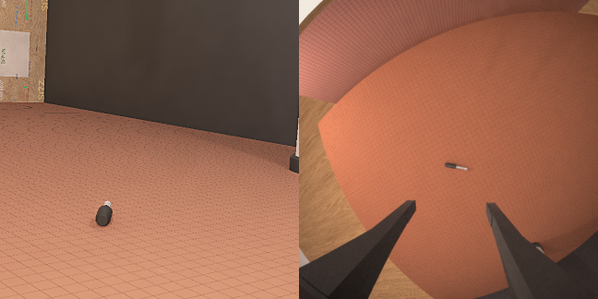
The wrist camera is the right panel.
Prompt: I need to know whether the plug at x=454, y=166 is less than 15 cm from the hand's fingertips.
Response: no

